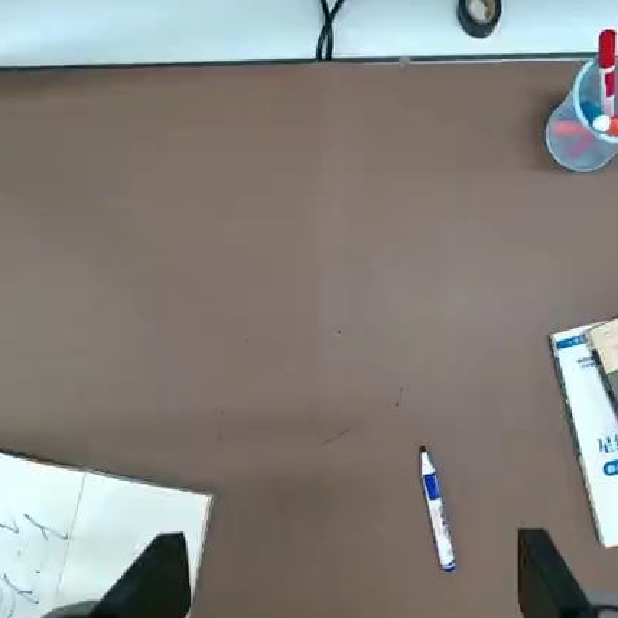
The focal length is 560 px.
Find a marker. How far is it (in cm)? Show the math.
Position in the image: (426, 471)
Endpoints: (422, 446), (449, 570)
Size in the image = √((449 - 422)² + (570 - 446)²) = 127 px
Real size ≈ 13.6 cm
Depth = focal length × real size / size in the image = 560 × 13.6 / 127 = 60.0 cm
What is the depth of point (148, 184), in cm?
62.1
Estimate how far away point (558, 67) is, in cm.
62.9
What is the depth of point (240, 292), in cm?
61.7
